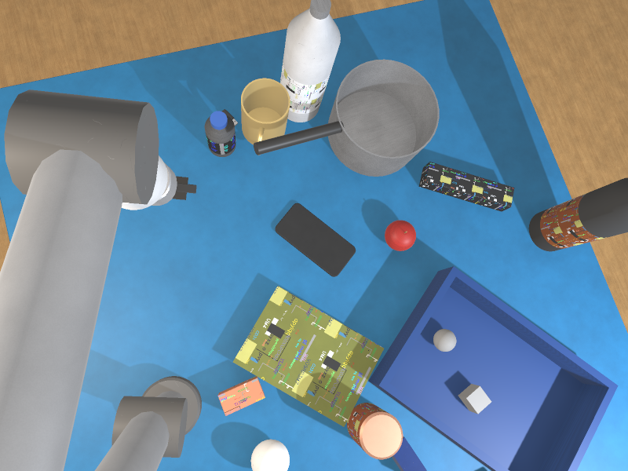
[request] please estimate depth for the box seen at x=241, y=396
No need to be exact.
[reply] 33 in
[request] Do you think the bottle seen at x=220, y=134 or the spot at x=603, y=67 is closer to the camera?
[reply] the bottle seen at x=220, y=134
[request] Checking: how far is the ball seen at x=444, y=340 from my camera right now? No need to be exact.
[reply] 35 in
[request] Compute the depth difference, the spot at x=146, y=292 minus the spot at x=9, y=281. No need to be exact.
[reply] 23 in
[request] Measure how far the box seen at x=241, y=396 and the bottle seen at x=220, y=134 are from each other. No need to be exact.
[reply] 18 in
